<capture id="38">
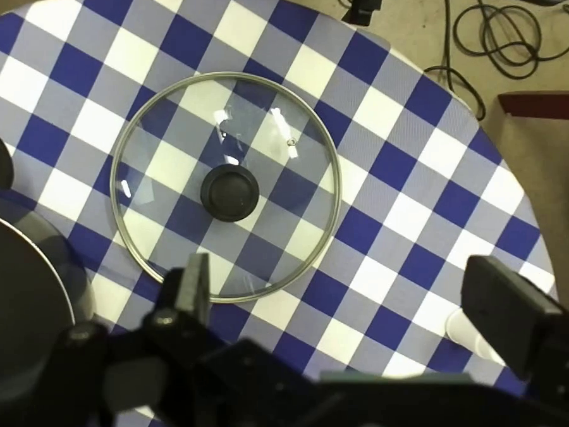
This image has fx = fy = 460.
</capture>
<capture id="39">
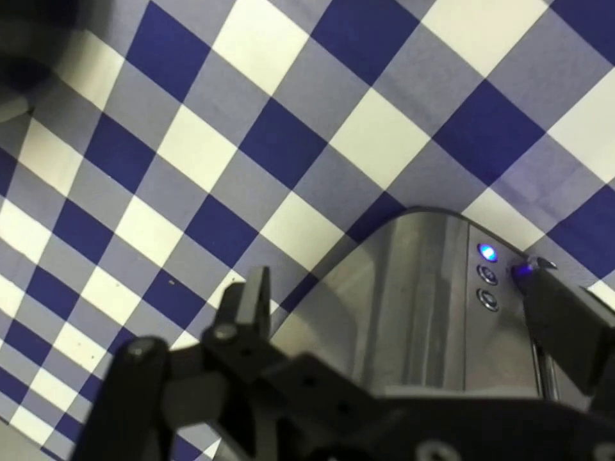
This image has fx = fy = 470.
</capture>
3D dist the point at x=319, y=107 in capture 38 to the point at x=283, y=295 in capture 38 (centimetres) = 21.4
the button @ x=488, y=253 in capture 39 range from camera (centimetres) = 24.6
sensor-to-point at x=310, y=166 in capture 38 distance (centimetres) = 51.9
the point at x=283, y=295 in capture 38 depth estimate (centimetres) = 53.0
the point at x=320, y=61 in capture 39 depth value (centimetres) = 26.6
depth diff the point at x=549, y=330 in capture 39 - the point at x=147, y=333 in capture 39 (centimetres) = -25.9
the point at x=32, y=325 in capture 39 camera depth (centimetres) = 44.1
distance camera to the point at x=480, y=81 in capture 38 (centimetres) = 131.8
